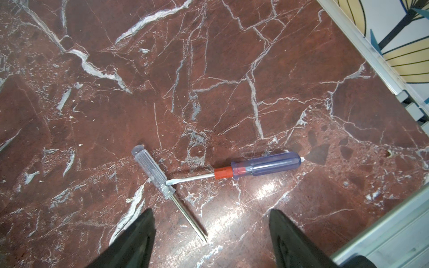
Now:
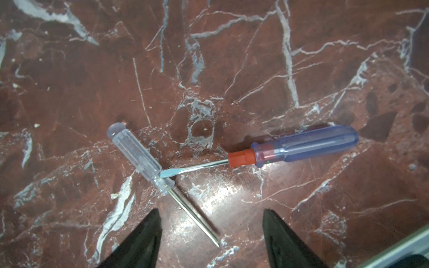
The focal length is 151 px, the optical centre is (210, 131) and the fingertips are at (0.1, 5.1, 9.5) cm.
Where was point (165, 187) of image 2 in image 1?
[168, 192]
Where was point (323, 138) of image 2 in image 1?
[278, 159]
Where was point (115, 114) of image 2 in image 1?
[137, 139]
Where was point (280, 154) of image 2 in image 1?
[249, 170]
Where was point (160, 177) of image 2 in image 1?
[166, 185]
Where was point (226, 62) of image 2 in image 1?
[215, 108]
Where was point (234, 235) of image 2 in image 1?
[218, 236]
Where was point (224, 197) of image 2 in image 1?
[212, 203]
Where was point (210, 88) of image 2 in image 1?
[204, 124]
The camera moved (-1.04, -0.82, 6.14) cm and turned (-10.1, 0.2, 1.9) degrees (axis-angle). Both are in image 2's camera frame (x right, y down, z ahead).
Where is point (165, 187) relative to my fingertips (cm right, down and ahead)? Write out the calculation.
In image 1: (168, 192)
Lens distortion: small
Corrected for the turn = (168, 192) rotated by (10.1, -0.2, -1.9) degrees = (171, 164)
Disparity in y = 164 - 187 = -23 px
Pixels from centre = 164 - 131 = 33 px
Depth = (focal length * move down - pixels from centre * move ahead) / disparity = (151 * (-0.82) - 33 * 6.14) / (-23) = (-123.82 - 202.62) / (-23) = -326.44 / (-23) = 14.2 cm
Right of the camera ≈ -4.3 cm
Down from the camera ≈ 4.8 cm
Offset = (right, down, depth) - fingertips = (-4.3, 4.8, 14.2) - (0.1, 5.1, 9.5) = (-4.4, -0.3, 4.7) cm
Between the fingers? no
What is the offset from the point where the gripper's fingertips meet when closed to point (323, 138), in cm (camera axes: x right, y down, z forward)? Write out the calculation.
In image 1: (278, 159)
Lens distortion: small
Corrected for the turn = (278, 159) rotated by (10.1, -0.2, -1.9) degrees = (277, 130)
Disparity in x = 277 - 323 = -46 px
Pixels from centre = 277 - 210 = 67 px
Depth = (focal length * move right - pixels from centre * move ahead) / disparity = (151 * (-1.04) - 67 * 6.14) / (-46) = (-157.04 - 411.38) / (-46) = -568.42 / (-46) = 12.4 cm
Right of the camera = (x - centre x) * depth / focal length = (323 - 210) * 12.4 / 151 = 9.3 cm
Down from the camera = (y - centre y) * depth / focal length = (138 - 131) * 12.4 / 151 = 0.6 cm
Offset = (right, down, depth) - fingertips = (9.3, 0.6, 12.4) - (0.1, 5.1, 9.5) = (9.2, -4.5, 2.9) cm
Between the fingers? no
